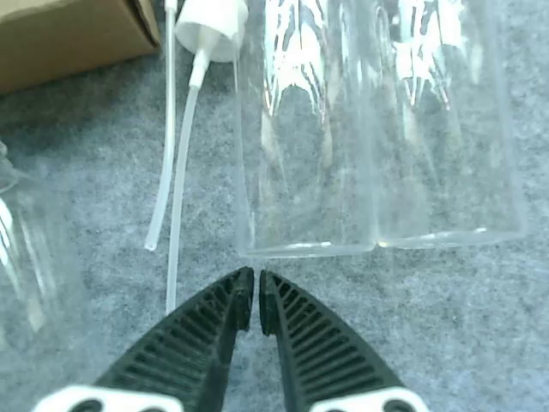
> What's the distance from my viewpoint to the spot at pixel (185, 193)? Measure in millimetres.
About 142 mm
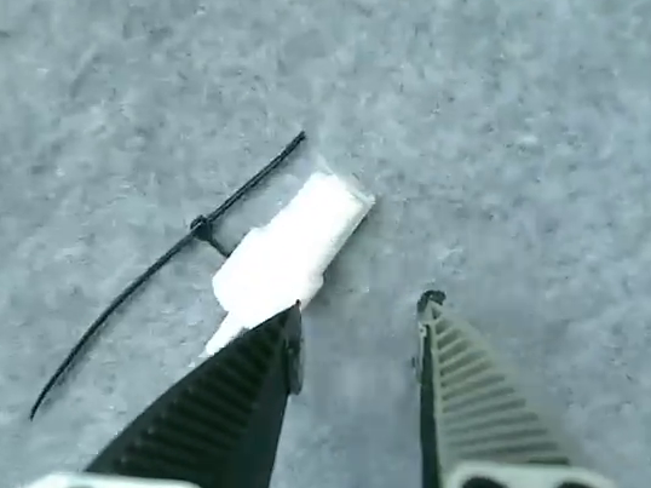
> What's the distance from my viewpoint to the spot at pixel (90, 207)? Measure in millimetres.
About 134 mm
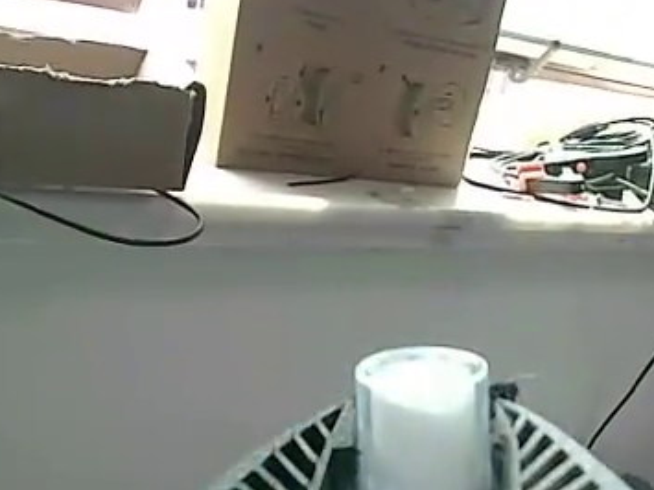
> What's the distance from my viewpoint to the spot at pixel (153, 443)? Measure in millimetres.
About 497 mm
